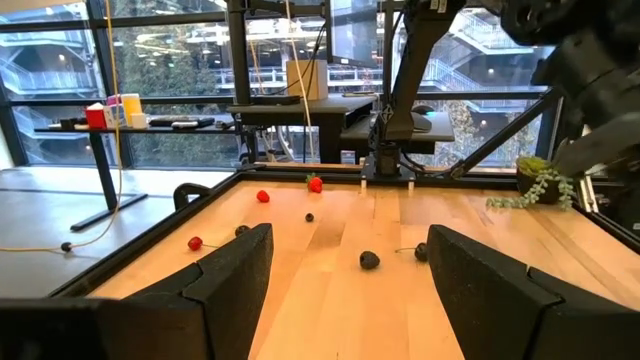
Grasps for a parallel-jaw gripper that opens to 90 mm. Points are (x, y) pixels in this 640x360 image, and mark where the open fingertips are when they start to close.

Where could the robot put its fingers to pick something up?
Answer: [[352, 261], [386, 263]]

